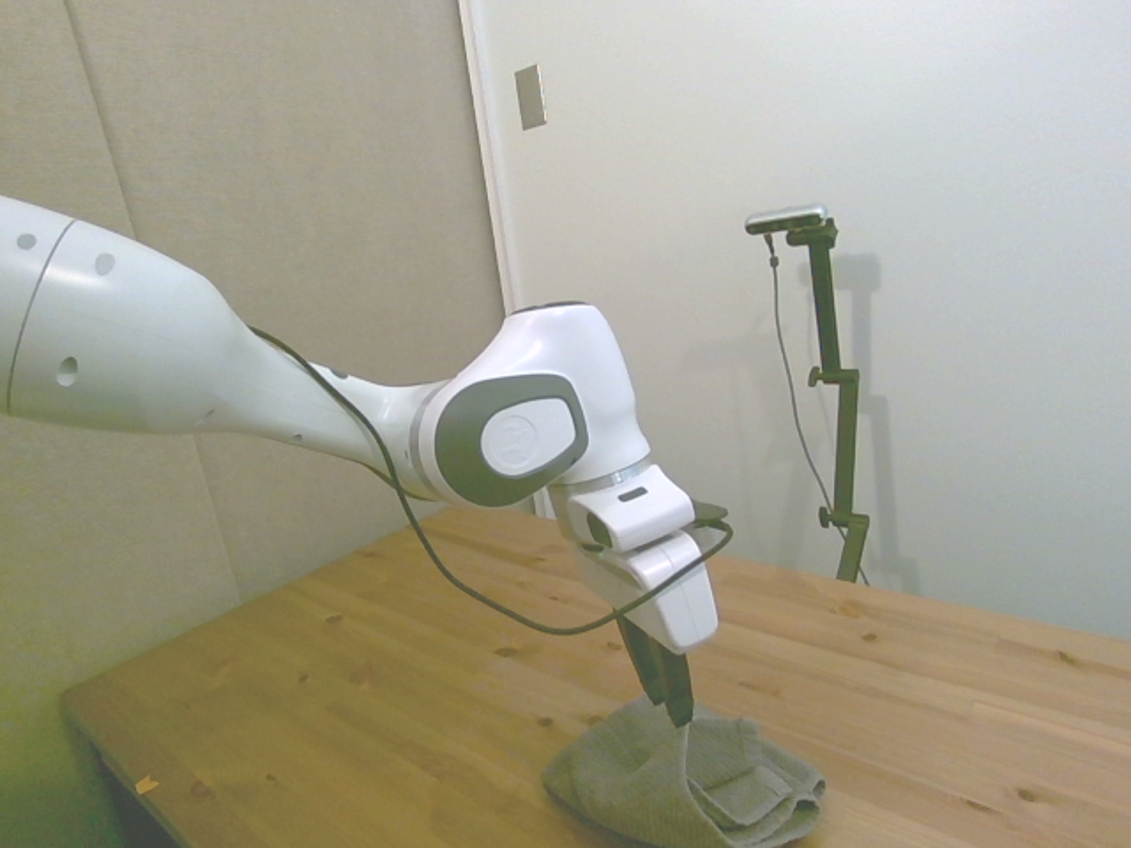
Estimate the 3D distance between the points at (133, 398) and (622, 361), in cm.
31.5
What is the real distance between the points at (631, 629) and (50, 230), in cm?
47.3
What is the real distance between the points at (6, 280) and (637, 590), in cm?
40.9
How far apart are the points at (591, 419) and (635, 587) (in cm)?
12.7
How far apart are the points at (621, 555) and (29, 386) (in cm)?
35.2
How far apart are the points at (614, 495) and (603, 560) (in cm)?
9.1
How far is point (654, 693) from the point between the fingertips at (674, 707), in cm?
2.0
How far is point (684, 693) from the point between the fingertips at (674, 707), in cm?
3.5
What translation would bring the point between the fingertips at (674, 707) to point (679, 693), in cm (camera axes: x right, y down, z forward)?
0.0, -2.3, -2.9
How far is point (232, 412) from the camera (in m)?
0.45
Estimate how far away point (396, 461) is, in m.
0.53
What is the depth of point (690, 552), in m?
0.48
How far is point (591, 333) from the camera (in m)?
0.51
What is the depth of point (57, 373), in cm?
34.2
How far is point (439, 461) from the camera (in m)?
0.45
